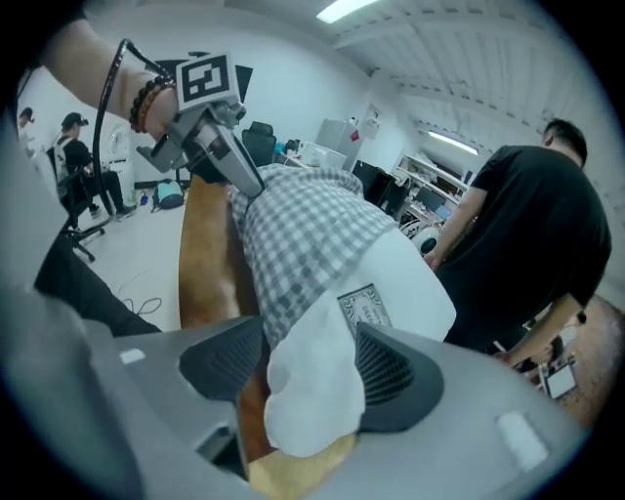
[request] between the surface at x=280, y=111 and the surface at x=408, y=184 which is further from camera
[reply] surface at x=408, y=184
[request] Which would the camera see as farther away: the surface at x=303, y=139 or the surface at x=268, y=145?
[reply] surface at x=303, y=139
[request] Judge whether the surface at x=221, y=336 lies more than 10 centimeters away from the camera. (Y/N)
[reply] N
